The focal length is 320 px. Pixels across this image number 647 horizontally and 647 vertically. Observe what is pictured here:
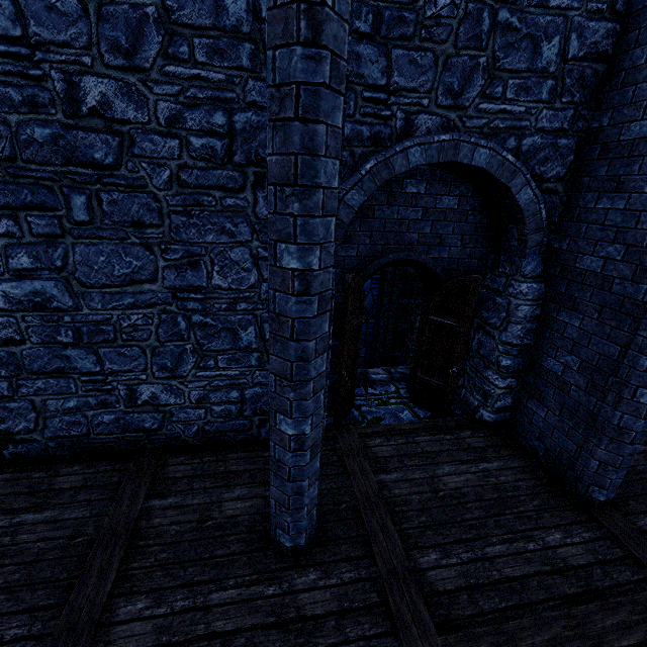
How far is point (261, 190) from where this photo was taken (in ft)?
12.3

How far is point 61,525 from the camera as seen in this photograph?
145 inches

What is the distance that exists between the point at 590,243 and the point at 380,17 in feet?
12.0

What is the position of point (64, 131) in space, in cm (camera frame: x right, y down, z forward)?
(-261, -192, 325)

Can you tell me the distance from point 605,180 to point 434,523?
4.71 metres

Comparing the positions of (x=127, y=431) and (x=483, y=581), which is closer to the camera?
(x=483, y=581)

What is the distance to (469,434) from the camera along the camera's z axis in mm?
5520

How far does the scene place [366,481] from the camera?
4445 millimetres

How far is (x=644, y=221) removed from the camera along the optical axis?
3.58m

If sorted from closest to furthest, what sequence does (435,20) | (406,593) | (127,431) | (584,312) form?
(406,593) < (435,20) < (584,312) < (127,431)

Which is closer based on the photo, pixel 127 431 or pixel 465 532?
pixel 465 532

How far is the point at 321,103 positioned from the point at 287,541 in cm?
394

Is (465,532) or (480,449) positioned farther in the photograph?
(480,449)

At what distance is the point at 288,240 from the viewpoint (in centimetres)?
228

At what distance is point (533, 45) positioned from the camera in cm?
370

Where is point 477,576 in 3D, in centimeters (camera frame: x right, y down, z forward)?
(163, 268, 343)

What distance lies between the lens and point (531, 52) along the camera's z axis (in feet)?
12.2

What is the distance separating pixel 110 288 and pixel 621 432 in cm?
638

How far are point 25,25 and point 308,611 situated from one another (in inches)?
236

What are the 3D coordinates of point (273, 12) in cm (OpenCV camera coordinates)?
(-29, -180, 188)

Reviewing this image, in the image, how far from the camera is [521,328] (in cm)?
490

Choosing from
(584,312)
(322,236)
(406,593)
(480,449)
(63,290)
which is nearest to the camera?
(322,236)

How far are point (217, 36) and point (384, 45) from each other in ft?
5.63
